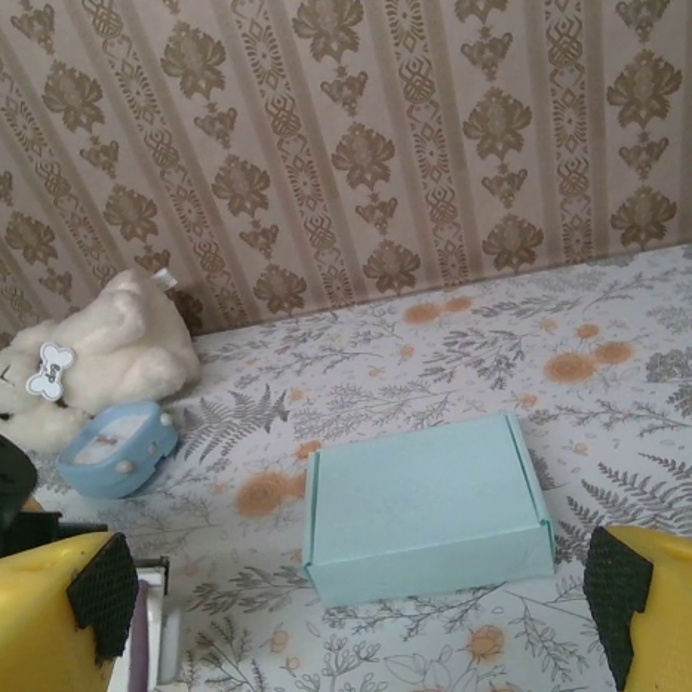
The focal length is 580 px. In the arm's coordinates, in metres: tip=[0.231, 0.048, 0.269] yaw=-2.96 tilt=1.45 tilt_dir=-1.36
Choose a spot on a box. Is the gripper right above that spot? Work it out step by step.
Box: at (436, 510)
Where the gripper would land: below the picture
Offset right in the picture ≈ -0.005 m
Offset up in the picture ≈ 0.188 m
Picture right, in the arm's axes = (cos(yaw), sin(yaw)) = (cos(-2.96), sin(-2.96)) = (-0.984, -0.181)
Picture up, in the arm's axes = (-sin(yaw), cos(yaw)) = (0.181, -0.984)
Move = offset right × picture right + offset up × picture up = -0.005 × (-0.984, -0.181) + 0.188 × (0.181, -0.984) = (0.039, -0.184) m
Goal = tip + move = (0.231, 0.048) + (0.039, -0.184) = (0.270, -0.136) m
Length of the move = √(0.039² + (-0.184)²) = 0.188 m
Lined up (within 0.02 m)? 0.188 ≥ 0.02, so no
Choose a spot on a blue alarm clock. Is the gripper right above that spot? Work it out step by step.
Blue alarm clock: at (114, 455)
Where the gripper would land: below the picture
Offset right in the picture ≈ -0.262 m
Offset up in the picture ≈ 0.298 m
Picture right, in the arm's axes = (cos(yaw), sin(yaw)) = (cos(-2.96), sin(-2.96)) = (-0.984, -0.181)
Picture up, in the arm's axes = (-sin(yaw), cos(yaw)) = (0.181, -0.984)
Move = offset right × picture right + offset up × picture up = -0.262 × (-0.984, -0.181) + 0.298 × (0.181, -0.984) = (0.312, -0.246) m
Goal = tip + move = (0.231, 0.048) + (0.312, -0.246) = (0.543, -0.198) m
Length of the move = √(0.312² + (-0.246)²) = 0.397 m
Lined up (within 0.02 m)? 0.397 ≥ 0.02, so no
